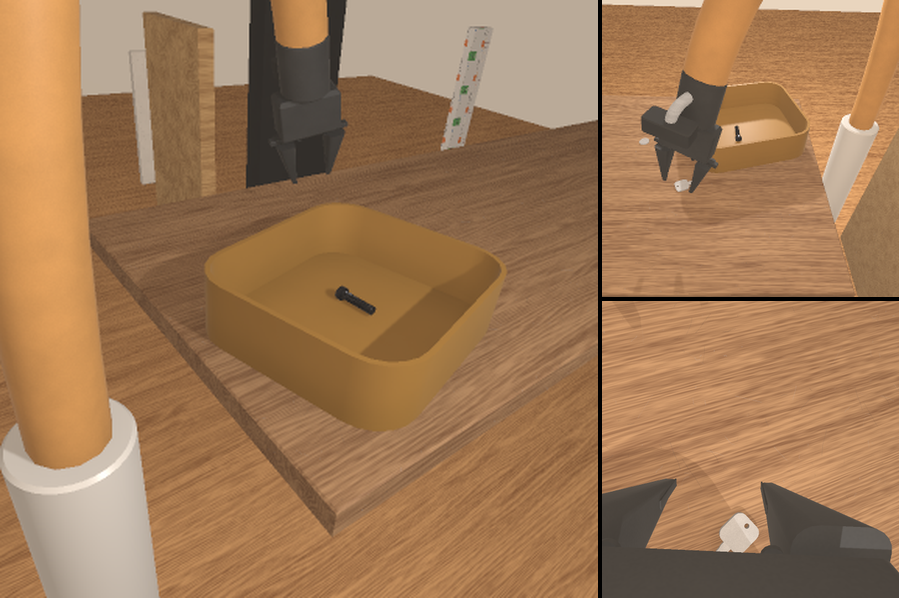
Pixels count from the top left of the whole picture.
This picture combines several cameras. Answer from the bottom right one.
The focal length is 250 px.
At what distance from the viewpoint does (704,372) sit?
0.187 meters

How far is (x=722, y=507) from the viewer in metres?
0.190

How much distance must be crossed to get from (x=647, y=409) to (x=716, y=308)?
3.63 inches

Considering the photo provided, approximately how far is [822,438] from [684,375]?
0.395 ft

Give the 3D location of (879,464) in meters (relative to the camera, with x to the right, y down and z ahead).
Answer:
(0.112, 0.013, 0.230)

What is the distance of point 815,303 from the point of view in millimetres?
214

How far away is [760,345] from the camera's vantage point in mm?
200

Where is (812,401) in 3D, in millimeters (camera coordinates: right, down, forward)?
(51, -39, 212)

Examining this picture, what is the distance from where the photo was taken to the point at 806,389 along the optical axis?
0.211 meters

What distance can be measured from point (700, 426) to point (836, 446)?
0.376 feet

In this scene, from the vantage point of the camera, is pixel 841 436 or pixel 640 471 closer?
pixel 640 471

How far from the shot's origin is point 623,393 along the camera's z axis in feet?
0.559

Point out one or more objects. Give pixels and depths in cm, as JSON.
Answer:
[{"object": "key", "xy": [737, 533], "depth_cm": 19.0}]

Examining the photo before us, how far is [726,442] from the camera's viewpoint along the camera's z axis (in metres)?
0.191

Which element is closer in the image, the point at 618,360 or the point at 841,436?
the point at 618,360

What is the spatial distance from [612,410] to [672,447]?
0.048m

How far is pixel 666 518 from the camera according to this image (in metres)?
0.178
